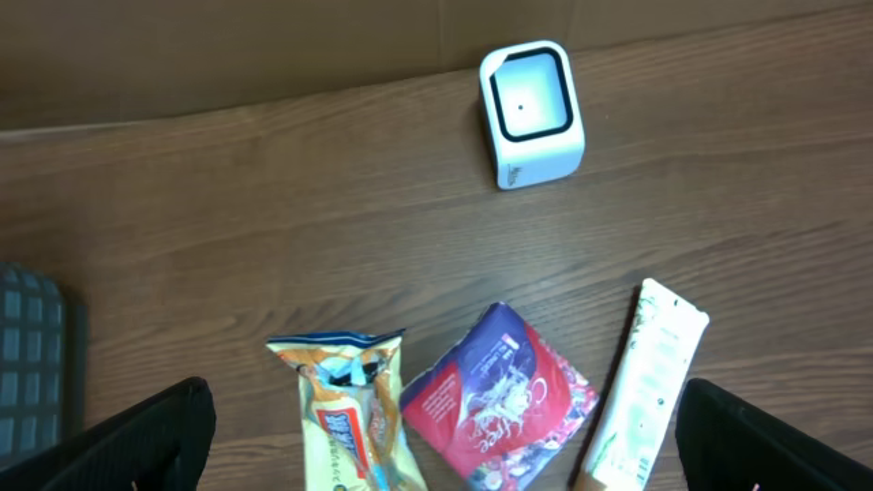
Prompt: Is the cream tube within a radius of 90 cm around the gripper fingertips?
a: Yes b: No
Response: a

